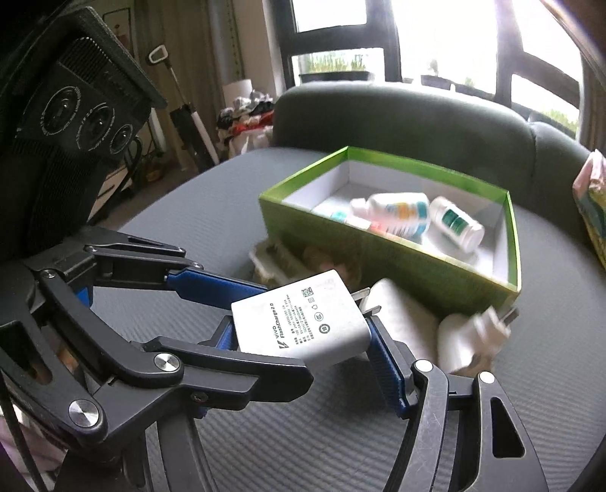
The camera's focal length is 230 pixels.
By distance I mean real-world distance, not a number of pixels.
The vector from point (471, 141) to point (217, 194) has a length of 22.2 inches.
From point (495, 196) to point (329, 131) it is 18.5 inches.
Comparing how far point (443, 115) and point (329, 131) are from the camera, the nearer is point (443, 115).
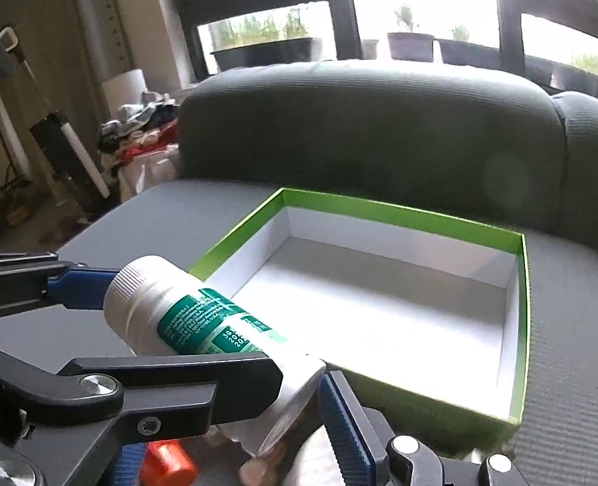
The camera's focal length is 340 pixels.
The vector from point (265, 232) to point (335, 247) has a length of 3.4 inches.
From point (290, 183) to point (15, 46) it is 49.1 inches.
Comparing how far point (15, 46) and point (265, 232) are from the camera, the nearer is point (265, 232).
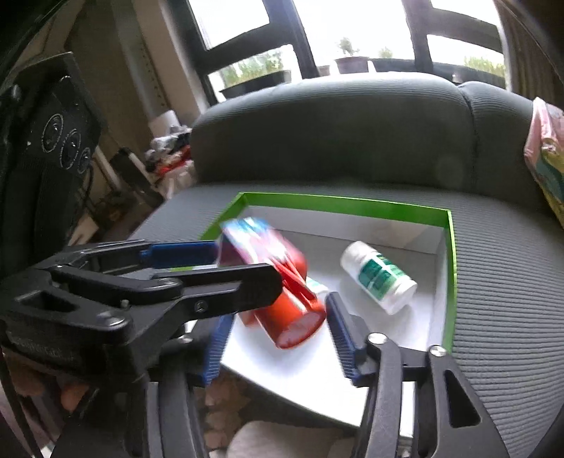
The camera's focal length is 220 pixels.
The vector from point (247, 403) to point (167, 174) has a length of 28.4 inches.
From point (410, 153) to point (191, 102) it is 50.1 inches.
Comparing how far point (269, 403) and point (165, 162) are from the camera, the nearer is point (269, 403).
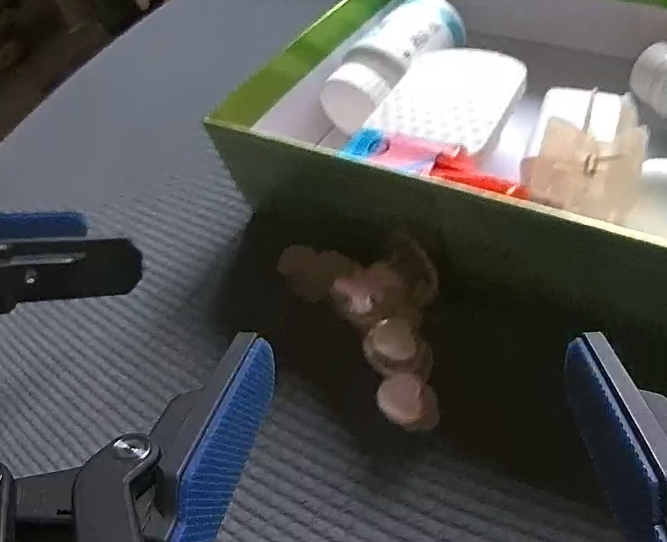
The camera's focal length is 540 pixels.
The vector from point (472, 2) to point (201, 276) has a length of 9.9 inches.
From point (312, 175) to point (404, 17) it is 5.5 inches.
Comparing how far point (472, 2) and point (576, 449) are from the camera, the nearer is point (576, 449).
